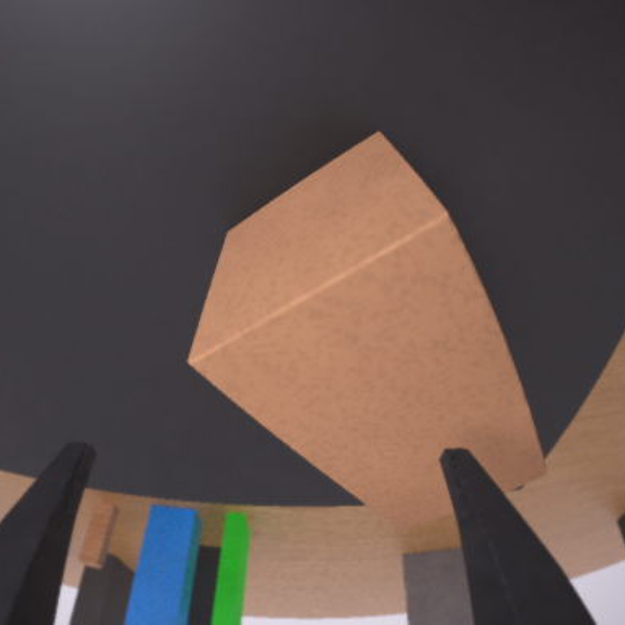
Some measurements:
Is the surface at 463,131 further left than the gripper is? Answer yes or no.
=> no
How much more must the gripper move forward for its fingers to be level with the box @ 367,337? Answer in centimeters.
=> 1.8
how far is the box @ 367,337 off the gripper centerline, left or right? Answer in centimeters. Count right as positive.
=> 2.5
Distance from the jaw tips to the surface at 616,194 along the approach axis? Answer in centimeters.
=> 9.4
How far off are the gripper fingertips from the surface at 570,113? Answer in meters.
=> 0.186
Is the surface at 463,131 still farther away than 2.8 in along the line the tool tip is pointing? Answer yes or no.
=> yes
